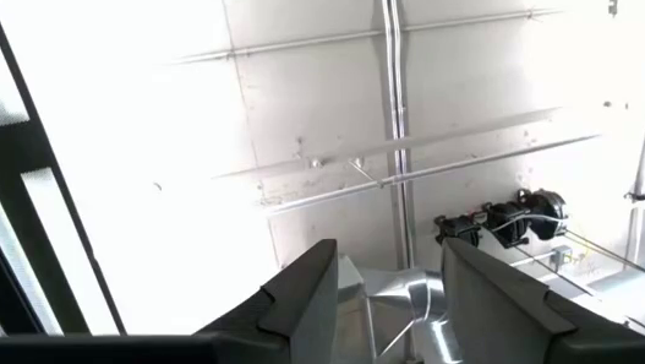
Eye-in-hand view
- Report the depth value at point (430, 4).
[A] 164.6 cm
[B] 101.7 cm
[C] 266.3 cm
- [A] 164.6 cm
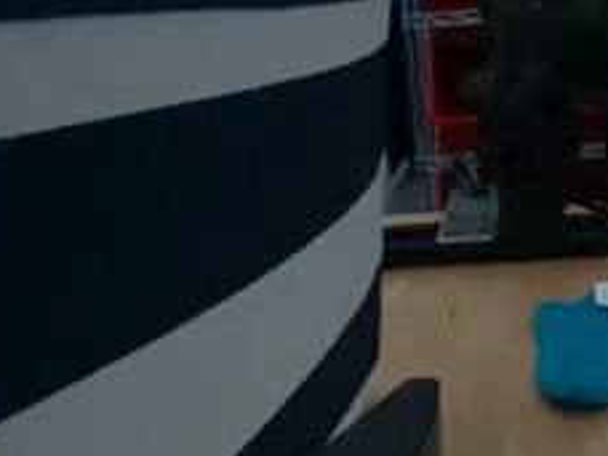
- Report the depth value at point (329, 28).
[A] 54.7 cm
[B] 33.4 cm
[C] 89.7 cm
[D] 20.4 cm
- [B] 33.4 cm
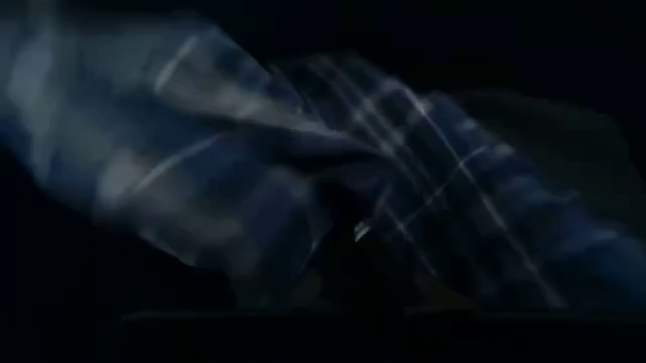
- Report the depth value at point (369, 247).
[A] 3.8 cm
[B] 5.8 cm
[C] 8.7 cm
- [C] 8.7 cm
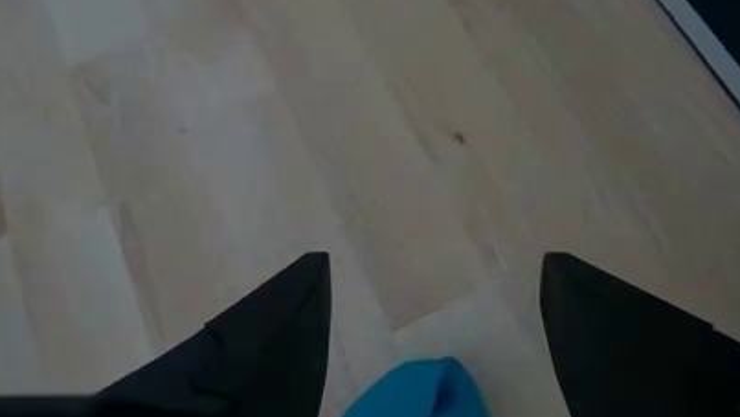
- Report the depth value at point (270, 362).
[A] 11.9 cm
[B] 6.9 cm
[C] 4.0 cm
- [B] 6.9 cm
